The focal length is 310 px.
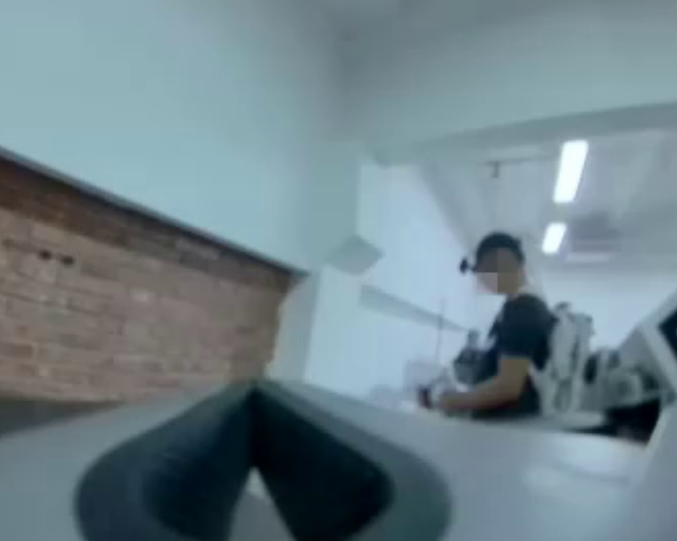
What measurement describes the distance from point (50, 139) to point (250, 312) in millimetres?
1040

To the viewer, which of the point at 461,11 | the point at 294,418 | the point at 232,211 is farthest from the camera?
the point at 461,11

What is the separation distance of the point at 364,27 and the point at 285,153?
1286mm

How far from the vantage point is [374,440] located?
72mm

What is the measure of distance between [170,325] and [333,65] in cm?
175.5

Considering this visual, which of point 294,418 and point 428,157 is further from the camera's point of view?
point 428,157

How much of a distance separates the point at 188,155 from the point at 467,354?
3.333 meters

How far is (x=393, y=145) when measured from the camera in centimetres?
156.0

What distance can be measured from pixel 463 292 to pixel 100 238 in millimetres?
5070

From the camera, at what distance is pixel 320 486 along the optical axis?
0.077 meters

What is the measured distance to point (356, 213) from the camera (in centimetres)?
145.6

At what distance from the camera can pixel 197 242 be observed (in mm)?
1078

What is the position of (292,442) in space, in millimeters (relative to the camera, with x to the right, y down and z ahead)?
(-12, 52, 89)

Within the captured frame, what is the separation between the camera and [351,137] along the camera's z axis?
5.529 ft

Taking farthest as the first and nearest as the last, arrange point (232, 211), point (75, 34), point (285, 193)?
point (285, 193), point (232, 211), point (75, 34)

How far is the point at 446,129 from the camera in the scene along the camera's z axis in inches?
56.25

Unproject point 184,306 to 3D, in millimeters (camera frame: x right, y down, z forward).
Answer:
(-557, 147, 1048)

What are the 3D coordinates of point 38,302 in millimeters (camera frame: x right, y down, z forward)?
(-810, 121, 601)

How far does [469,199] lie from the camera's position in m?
4.108

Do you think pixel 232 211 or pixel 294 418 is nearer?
pixel 294 418

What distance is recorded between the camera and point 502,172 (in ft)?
11.061

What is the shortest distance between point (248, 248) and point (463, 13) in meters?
1.799
